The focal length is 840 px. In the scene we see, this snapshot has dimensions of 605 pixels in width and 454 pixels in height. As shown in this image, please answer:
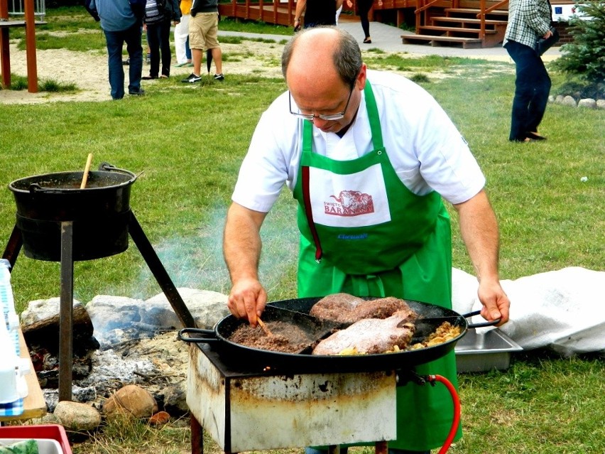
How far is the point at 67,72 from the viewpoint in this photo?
15961 mm

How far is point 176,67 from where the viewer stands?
16.6 metres

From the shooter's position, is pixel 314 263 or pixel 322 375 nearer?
pixel 322 375

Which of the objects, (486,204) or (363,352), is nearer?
(363,352)

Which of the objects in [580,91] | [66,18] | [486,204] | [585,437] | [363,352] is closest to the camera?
[363,352]

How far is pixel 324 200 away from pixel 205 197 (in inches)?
196

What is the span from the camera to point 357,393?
2.56 metres

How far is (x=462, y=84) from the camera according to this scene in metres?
14.0

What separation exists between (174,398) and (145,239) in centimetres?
83

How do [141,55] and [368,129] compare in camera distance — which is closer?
[368,129]

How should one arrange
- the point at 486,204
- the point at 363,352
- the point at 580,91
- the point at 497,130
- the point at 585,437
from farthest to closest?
the point at 580,91
the point at 497,130
the point at 585,437
the point at 486,204
the point at 363,352

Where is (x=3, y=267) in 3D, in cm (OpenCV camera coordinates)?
(-106, 14, 297)

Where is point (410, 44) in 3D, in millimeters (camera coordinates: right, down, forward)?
(2713, -4572, 21062)

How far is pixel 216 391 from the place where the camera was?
103 inches

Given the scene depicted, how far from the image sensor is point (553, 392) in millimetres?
4473

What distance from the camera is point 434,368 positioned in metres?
3.26

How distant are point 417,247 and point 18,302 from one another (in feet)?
10.8

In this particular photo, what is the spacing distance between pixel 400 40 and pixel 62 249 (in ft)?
61.3

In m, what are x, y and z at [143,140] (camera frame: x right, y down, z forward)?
(-1.93, -1.05, 10.18)

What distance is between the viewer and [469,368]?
4.72 metres

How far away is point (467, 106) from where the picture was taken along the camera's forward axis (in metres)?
12.3

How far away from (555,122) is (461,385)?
24.8 ft

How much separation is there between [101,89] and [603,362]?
36.1 ft
